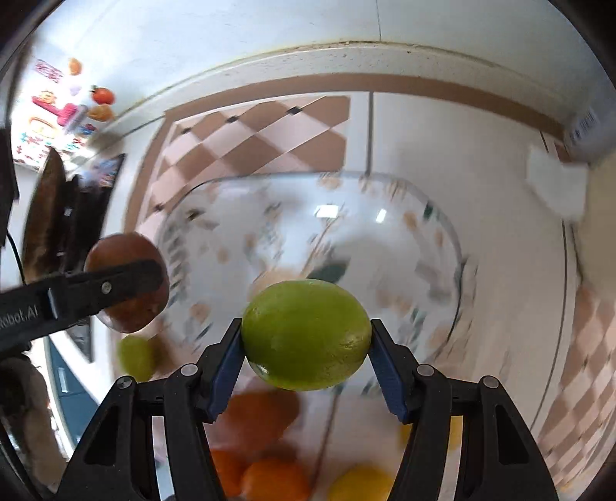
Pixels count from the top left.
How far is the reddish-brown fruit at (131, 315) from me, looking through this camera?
105 millimeters.

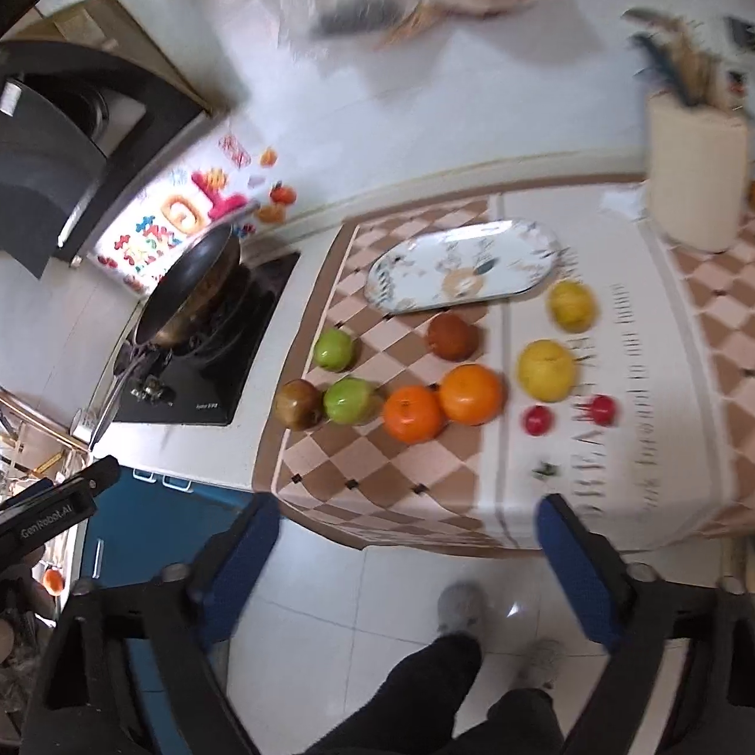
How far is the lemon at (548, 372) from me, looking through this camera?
335 millimeters.

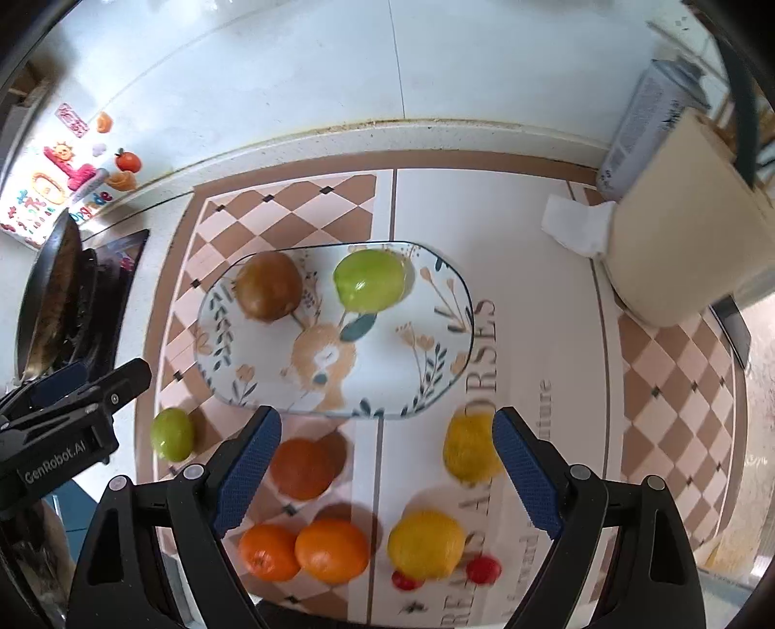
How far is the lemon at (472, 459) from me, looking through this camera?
191 millimeters.

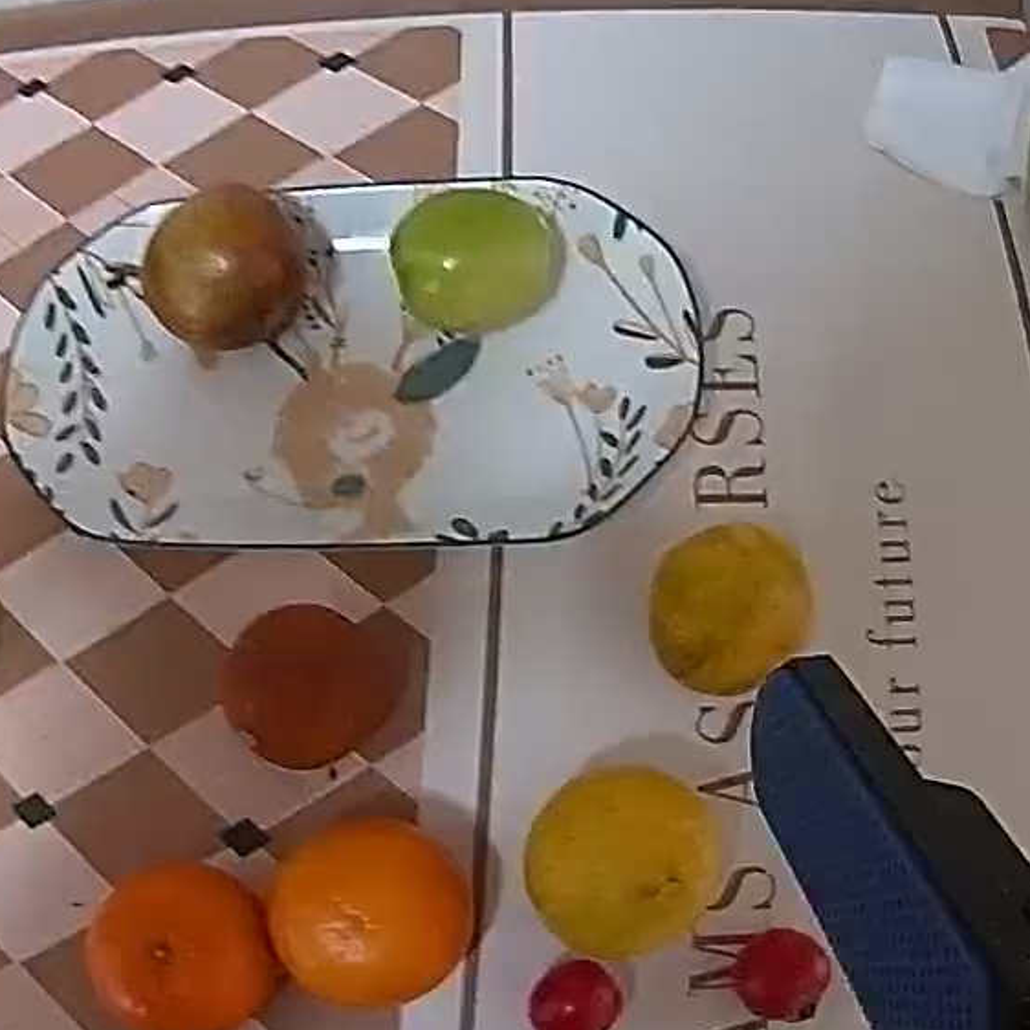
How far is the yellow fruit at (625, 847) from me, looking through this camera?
300 millimeters.

